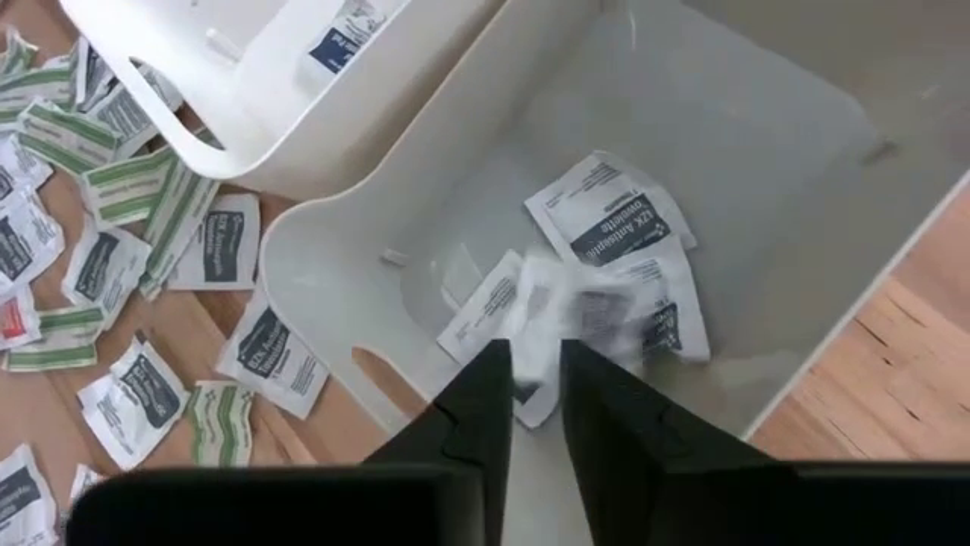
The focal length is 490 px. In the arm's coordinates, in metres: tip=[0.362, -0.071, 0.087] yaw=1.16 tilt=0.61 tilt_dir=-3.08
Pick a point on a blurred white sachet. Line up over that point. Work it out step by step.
Blurred white sachet: pixel (584, 308)
Spot straight below the gripper: (590, 357)
Offset right in the image ≈ 0.000 m
Offset up in the image ≈ 0.018 m
Image right, in the arm's axes = (cos(yaw), sin(yaw)) = (cos(1.16), sin(1.16)) = (0.399, 0.917)
Image up, in the arm's axes = (-sin(yaw), cos(yaw)) = (-0.917, 0.399)
Move = offset right × image right + offset up × image up = 0.000 × (0.399, 0.917) + 0.018 × (-0.917, 0.399) = (-0.017, 0.007) m
Target = tip + move = (0.362, -0.071) + (-0.017, 0.007) = (0.345, -0.064) m
Distance to move = √((-0.017)² + 0.007²) = 0.018 m
Lined up before moving (within 0.02 m)? 0.018 < 0.02, so yes
